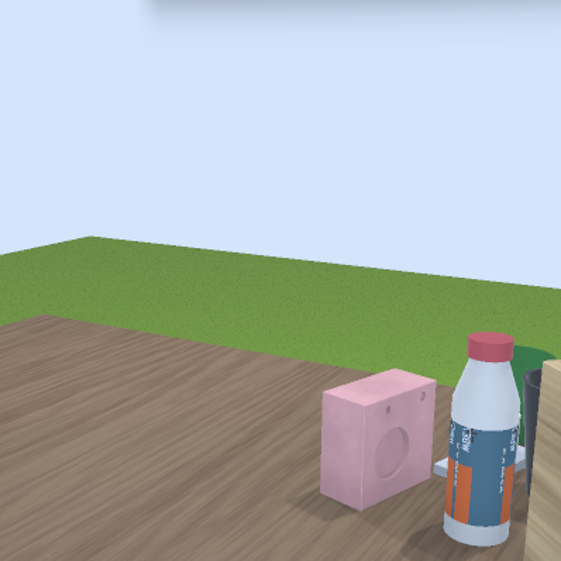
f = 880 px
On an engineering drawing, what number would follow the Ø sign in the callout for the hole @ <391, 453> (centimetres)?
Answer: 4.2 centimeters
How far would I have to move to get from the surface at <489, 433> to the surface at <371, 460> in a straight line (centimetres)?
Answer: 10.2 centimeters
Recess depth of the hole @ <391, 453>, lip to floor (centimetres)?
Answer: 0.6 centimeters
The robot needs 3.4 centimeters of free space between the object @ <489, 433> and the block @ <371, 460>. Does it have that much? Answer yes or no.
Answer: yes
